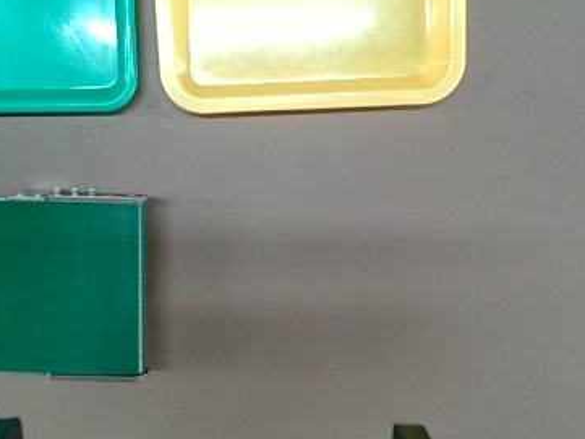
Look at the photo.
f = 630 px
The estimated depth of the spot at <235, 98> from the camera is 55.0 cm.
The picture puts the spot at <380, 272> at a depth of 59.9 cm.
The distance between the lens and the spot at <107, 0> is 54.6 cm.
The estimated distance from the spot at <107, 0> to the spot at <145, 352> is 31.3 cm.
By my estimate, the spot at <516, 86> is 57.8 cm from the camera.
The depth of the spot at <360, 154> is 58.0 cm.
The actual distance between the spot at <135, 185> and the spot at <380, 272> is close to 24.3 cm.
